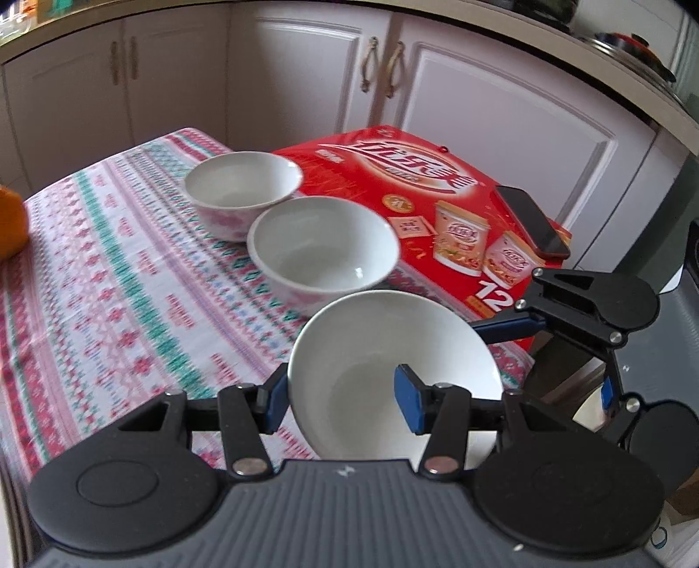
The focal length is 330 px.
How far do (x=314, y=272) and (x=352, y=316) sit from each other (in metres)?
0.11

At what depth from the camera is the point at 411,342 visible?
17.5 centimetres

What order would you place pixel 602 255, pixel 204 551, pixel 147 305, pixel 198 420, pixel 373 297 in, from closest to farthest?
pixel 204 551 → pixel 198 420 → pixel 373 297 → pixel 147 305 → pixel 602 255

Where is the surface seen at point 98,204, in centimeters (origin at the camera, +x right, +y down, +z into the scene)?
(-29.8, -10.7, 29.6)

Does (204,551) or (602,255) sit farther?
(602,255)

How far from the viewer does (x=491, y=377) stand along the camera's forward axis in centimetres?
15.0

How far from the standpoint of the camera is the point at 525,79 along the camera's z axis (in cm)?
43.8

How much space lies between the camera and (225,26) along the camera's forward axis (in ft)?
2.44

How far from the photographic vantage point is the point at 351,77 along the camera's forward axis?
0.65m

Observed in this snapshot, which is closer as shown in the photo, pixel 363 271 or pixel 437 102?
pixel 363 271

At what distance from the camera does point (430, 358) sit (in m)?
0.17

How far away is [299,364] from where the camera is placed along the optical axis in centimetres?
14.3

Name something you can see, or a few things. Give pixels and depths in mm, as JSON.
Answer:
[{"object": "tablecloth", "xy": [109, 284], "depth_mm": 231}, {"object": "phone", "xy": [532, 220], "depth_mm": 426}, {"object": "red box", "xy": [415, 187], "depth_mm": 428}]

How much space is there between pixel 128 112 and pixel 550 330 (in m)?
1.11

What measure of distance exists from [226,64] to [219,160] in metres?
0.92

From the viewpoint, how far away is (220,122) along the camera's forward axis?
3.357 ft

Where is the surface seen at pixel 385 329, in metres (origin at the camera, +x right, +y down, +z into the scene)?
(0.021, 0.019, 0.174)

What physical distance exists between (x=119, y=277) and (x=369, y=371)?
0.761 ft
